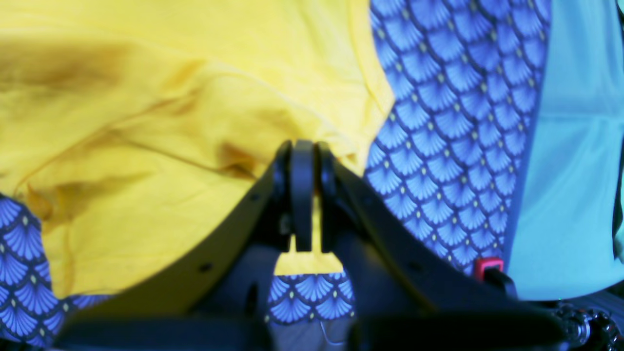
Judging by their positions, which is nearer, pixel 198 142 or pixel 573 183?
pixel 198 142

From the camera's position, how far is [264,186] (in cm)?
8.9

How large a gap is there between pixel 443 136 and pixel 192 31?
0.212m

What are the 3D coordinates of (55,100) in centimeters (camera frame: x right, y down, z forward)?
(-14.9, -4.4, 15.2)

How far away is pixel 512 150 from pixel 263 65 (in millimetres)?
245

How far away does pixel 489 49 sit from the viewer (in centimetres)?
23.0

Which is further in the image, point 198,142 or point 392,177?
point 392,177

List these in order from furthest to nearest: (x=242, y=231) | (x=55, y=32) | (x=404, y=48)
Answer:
(x=404, y=48) > (x=55, y=32) > (x=242, y=231)

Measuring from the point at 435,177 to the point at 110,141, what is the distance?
0.820ft

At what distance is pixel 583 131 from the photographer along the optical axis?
28.3cm

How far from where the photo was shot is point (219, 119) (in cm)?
16.7

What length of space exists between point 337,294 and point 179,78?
0.206m

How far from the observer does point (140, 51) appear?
15.9 cm

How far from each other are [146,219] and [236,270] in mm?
148

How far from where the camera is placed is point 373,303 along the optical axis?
2.89 inches

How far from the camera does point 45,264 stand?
175mm

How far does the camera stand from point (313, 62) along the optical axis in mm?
197

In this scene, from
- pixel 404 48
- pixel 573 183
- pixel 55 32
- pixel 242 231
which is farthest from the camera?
pixel 573 183

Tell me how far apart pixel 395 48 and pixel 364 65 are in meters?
0.029

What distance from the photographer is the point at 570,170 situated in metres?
0.288

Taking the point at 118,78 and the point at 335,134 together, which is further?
the point at 335,134

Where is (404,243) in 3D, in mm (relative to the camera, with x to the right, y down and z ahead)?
(23, 17, 66)

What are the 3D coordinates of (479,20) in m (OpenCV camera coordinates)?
(0.141, -0.131, 0.223)
